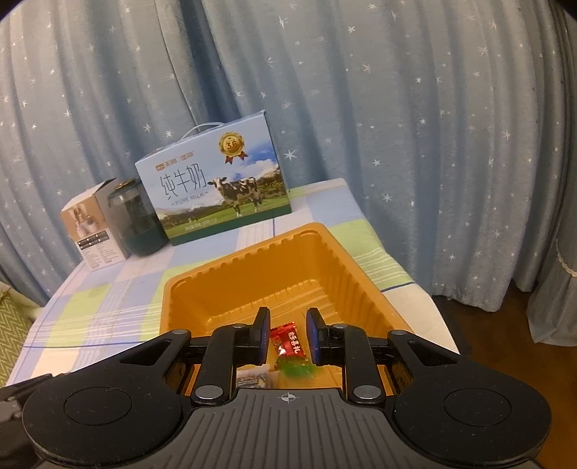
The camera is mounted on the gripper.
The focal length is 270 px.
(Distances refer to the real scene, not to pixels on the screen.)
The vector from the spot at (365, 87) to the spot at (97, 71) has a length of 754 millimeters.
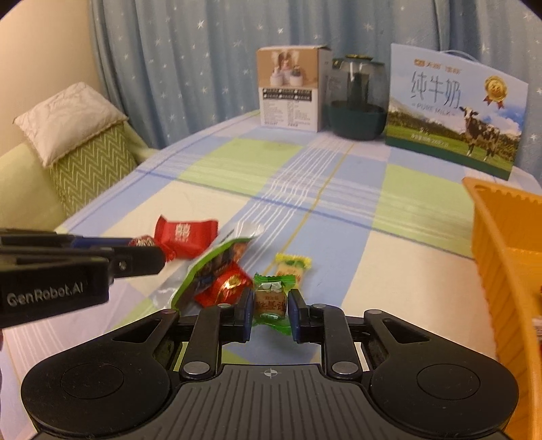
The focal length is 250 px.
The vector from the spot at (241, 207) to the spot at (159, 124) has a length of 1087 millimeters.
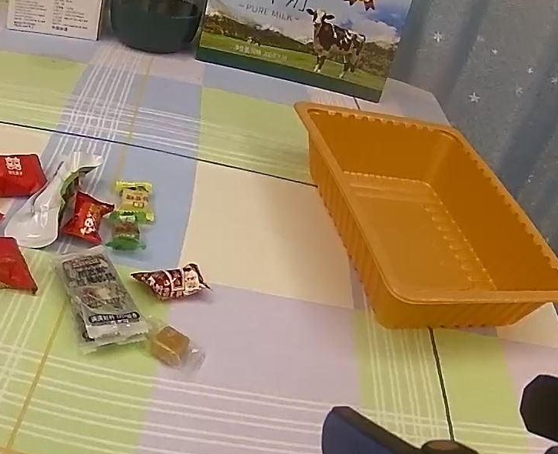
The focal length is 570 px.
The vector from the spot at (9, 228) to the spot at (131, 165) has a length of 156 millimeters.
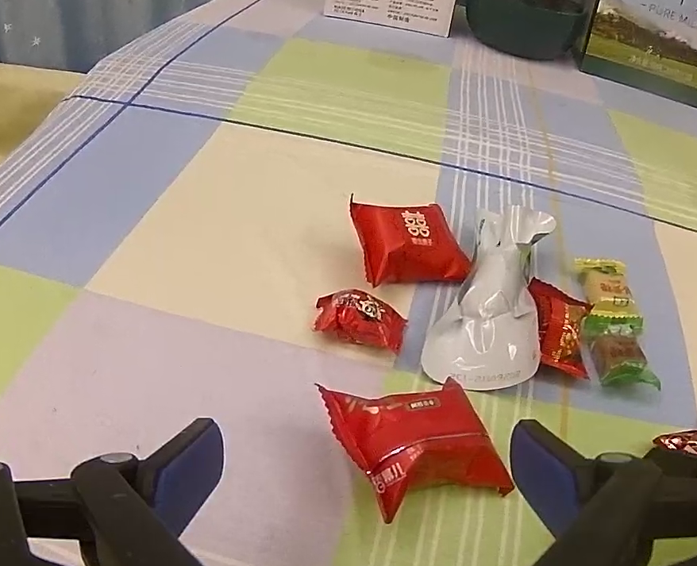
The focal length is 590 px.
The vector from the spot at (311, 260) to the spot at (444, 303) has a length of 69 millimeters.
